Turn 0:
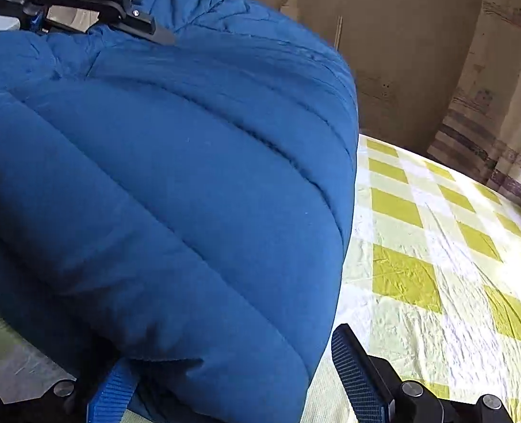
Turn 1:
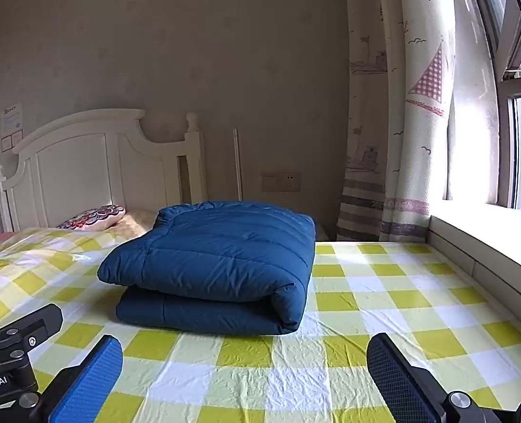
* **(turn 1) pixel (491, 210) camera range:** 67.7 cm
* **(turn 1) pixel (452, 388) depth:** 20.1 cm
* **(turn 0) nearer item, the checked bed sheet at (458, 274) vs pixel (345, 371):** Pixel (345, 371)
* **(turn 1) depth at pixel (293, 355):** 28.7 cm
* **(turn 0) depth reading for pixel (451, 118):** 79.4 cm
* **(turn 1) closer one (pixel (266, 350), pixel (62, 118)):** Pixel (266, 350)
